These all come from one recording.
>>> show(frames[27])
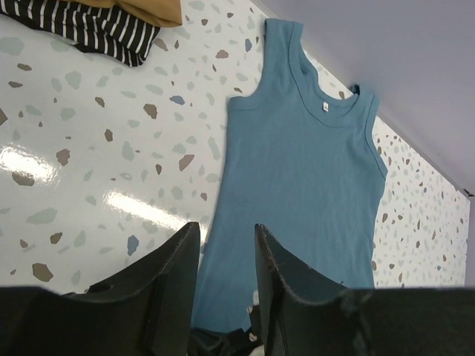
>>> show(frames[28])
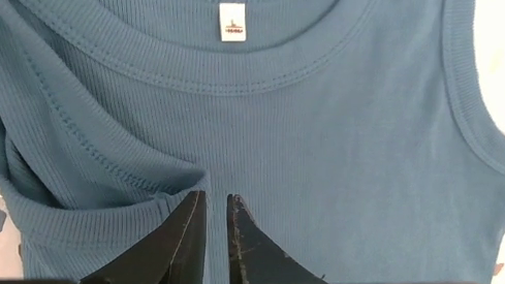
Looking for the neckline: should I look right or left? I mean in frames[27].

right

